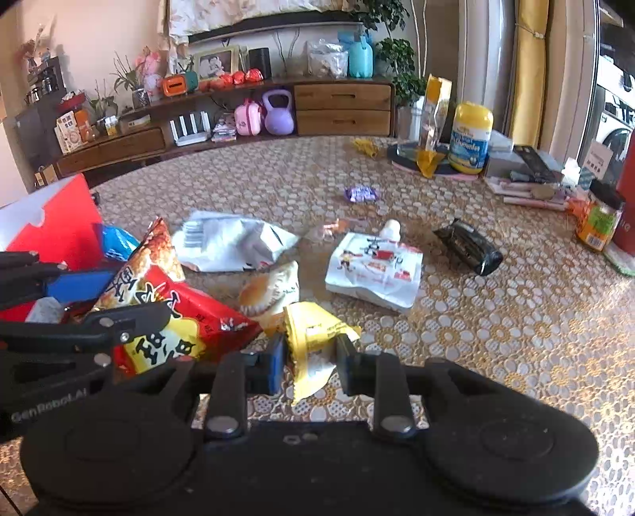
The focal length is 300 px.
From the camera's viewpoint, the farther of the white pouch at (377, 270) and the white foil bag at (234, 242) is the white foil bag.
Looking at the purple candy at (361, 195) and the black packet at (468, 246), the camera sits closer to the black packet.
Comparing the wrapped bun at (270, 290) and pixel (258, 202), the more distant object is pixel (258, 202).
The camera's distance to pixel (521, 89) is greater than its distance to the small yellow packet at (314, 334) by 82 cm.
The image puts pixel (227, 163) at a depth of 48 cm.
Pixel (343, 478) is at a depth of 4 cm.
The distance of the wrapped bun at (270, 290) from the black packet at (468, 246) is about 18 cm.
